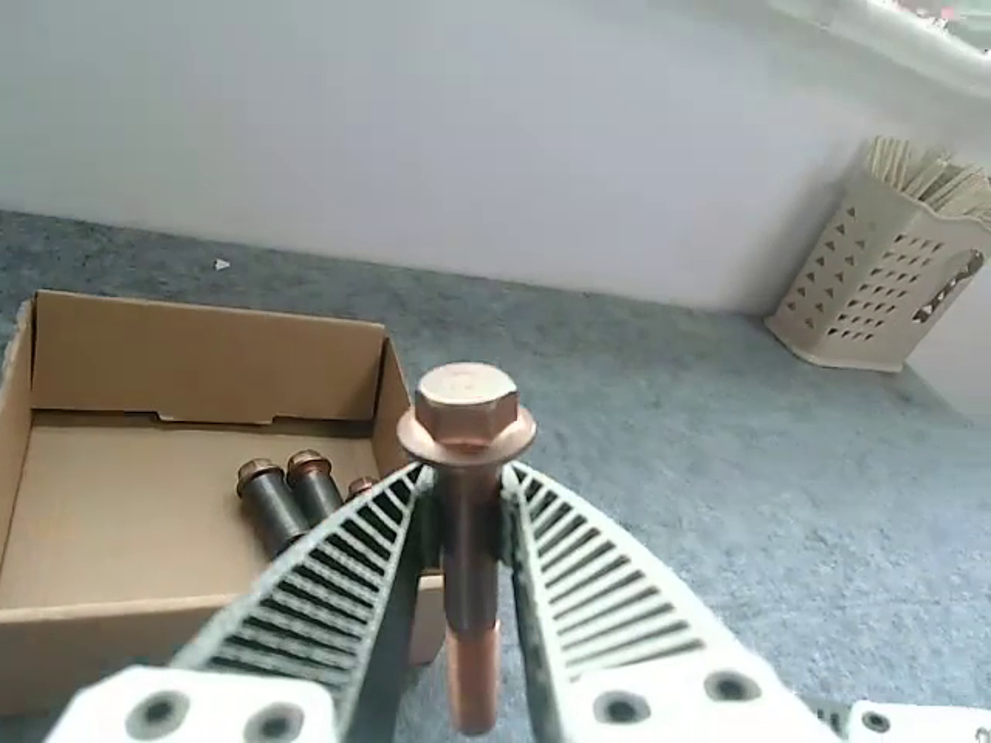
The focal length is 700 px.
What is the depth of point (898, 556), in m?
0.442
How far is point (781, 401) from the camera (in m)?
0.560
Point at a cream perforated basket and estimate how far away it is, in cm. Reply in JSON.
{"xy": [891, 256], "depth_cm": 59.0}
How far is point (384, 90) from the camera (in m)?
0.439
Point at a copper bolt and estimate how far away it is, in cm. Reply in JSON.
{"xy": [462, 542], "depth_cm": 12.2}
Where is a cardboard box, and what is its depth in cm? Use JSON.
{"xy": [93, 356], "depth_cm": 30.2}
